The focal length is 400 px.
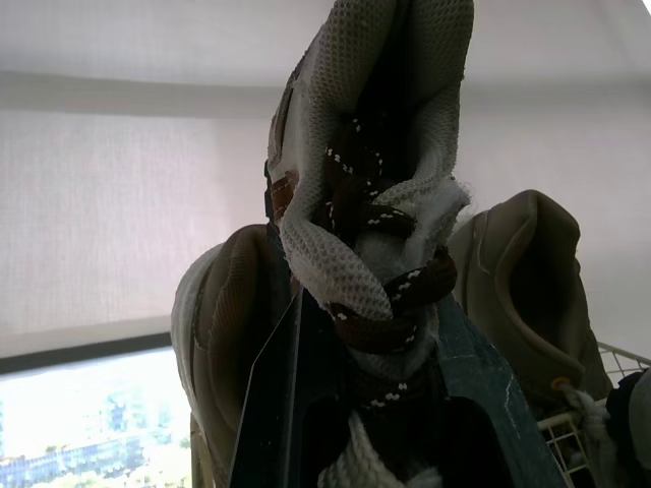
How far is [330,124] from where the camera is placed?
75 millimetres

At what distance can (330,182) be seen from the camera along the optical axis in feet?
0.236

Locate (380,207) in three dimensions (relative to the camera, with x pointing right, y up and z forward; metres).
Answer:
(0.009, 0.006, 0.067)

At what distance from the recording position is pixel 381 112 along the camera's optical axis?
0.260 feet

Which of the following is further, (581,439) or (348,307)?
(581,439)

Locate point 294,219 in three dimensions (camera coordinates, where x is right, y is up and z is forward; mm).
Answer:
(-5, 4, 70)

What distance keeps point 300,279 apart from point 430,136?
3.7 cm

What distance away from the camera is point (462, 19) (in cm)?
7.2

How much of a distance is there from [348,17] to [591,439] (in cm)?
21.1

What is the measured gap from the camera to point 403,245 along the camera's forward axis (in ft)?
0.215

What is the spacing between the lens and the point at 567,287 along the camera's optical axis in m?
0.224

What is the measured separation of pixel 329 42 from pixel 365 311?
0.048m

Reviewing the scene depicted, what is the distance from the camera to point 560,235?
22.1cm

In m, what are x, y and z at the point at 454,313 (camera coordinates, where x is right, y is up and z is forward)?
(0.023, -0.013, 0.069)

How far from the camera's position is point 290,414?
0.058m

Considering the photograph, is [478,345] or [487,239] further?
[487,239]

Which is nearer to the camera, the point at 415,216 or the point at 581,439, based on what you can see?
the point at 415,216

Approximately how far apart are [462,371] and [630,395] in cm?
16.7

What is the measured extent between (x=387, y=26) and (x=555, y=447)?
0.207 metres

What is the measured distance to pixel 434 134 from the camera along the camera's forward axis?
2.99 inches
